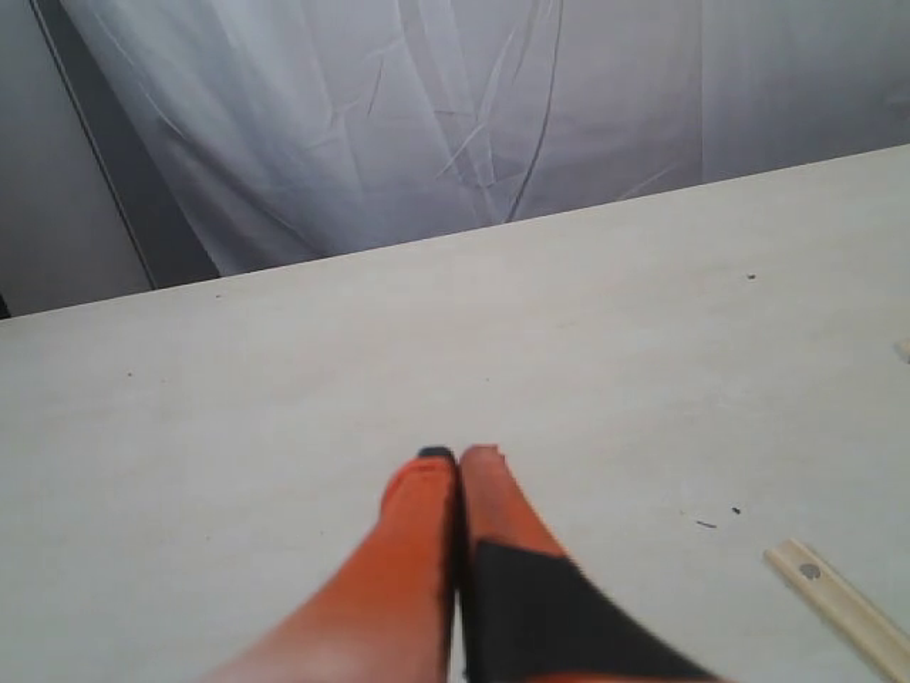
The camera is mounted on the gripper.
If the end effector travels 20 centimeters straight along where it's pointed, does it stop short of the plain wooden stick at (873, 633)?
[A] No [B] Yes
A
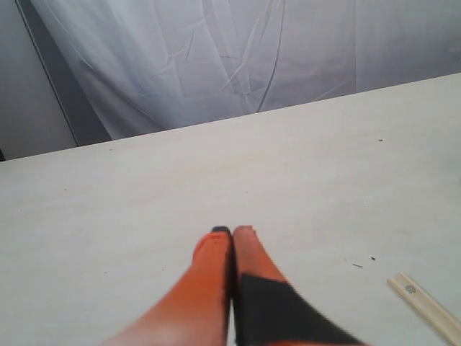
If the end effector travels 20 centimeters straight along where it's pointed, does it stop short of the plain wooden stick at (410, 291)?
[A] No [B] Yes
A
